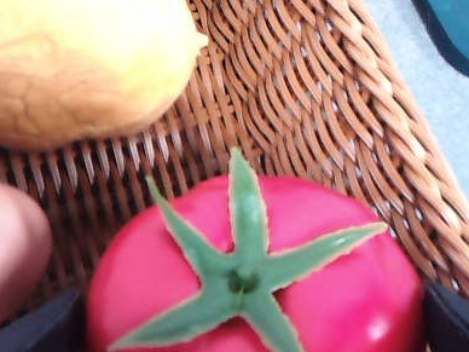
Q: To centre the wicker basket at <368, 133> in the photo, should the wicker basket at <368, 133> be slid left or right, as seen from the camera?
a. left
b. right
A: a. left
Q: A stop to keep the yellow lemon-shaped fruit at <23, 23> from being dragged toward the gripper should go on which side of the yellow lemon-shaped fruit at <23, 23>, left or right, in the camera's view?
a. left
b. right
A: b. right
